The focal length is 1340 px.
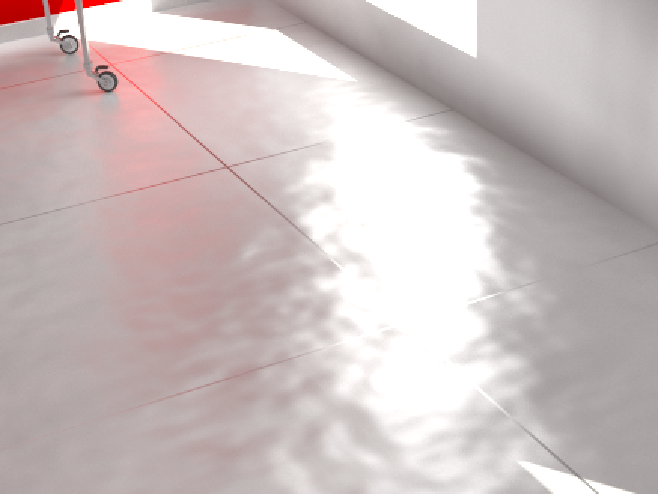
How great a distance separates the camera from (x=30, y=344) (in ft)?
14.6

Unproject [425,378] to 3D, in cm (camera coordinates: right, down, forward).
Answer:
(30, 41, 415)

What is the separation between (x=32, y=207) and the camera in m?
5.40

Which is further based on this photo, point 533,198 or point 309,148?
point 309,148

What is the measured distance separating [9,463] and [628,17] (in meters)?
2.62

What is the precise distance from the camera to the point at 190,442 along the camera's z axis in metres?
3.91

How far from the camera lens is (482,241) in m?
4.93

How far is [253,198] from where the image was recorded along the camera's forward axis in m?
5.37

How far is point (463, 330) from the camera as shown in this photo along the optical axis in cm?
439

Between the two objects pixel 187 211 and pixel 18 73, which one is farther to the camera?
pixel 18 73

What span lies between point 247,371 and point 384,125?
201 centimetres

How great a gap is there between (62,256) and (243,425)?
1.36 metres

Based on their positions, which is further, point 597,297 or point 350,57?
point 350,57

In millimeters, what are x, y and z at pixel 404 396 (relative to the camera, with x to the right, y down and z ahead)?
(230, 459, 4066)

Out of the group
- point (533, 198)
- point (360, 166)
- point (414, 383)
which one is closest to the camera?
point (414, 383)

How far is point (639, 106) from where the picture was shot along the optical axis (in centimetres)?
485

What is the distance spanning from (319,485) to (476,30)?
264 cm

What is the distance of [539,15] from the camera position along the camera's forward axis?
5269 millimetres

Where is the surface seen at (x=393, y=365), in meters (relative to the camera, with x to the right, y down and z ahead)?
(0.21, 0.38, 4.22)

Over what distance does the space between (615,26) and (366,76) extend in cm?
185

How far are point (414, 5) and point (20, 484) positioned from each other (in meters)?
3.49

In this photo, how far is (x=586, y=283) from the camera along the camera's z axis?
4621 millimetres

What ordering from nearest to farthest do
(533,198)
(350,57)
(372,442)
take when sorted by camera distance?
(372,442), (533,198), (350,57)
